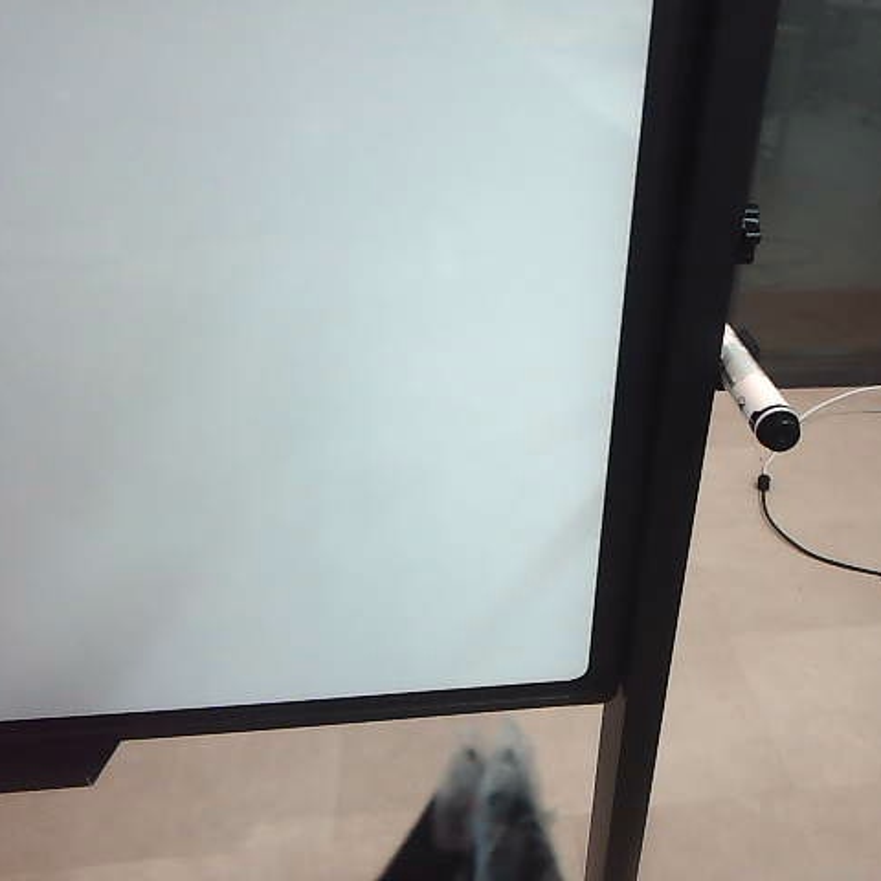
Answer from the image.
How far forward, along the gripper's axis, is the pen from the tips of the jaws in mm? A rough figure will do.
201
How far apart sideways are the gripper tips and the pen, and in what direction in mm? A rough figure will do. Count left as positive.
-73
